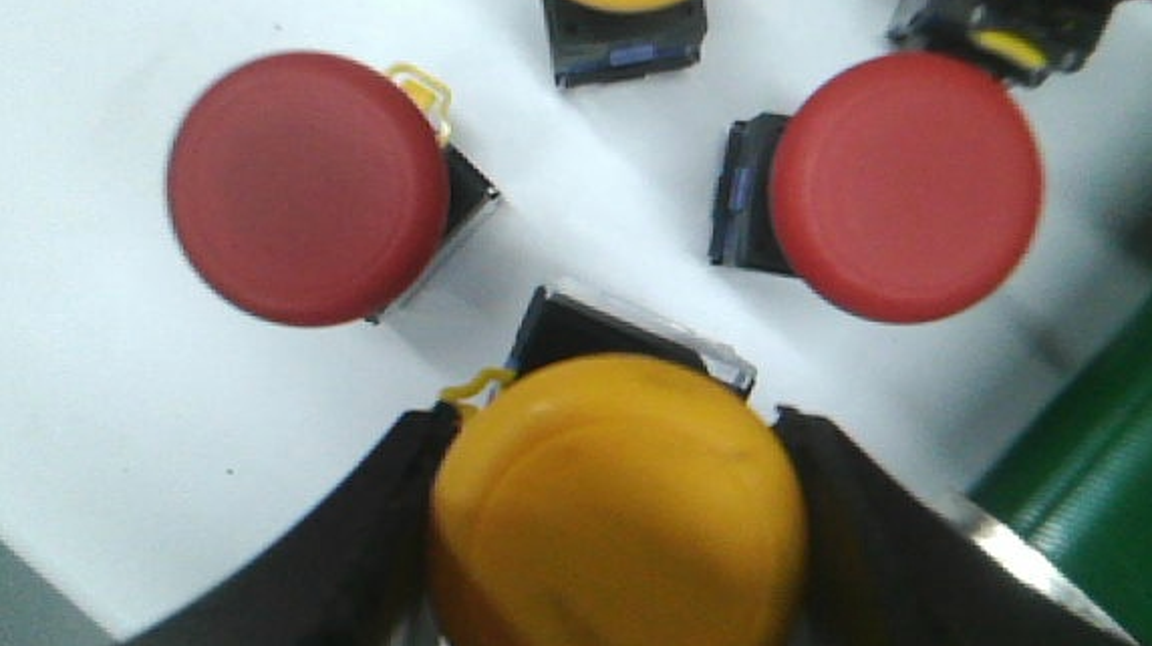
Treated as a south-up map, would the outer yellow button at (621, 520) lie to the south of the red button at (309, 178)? no
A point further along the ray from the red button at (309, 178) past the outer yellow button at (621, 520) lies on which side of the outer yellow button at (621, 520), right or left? right
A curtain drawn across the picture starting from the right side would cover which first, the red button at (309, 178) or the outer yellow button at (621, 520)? the outer yellow button
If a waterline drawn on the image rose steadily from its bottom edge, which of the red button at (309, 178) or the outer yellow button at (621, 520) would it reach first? the outer yellow button
